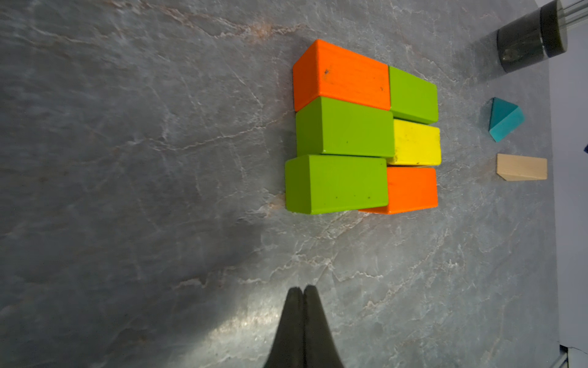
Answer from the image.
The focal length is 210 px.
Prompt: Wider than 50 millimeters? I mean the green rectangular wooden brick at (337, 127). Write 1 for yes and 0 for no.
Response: 0

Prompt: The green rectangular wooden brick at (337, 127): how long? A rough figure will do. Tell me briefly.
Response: Best guess, 65 millimeters.

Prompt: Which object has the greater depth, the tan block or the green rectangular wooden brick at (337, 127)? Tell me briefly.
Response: Probably the tan block.

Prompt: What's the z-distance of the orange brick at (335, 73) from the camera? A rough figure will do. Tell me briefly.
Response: That's 117 millimeters.

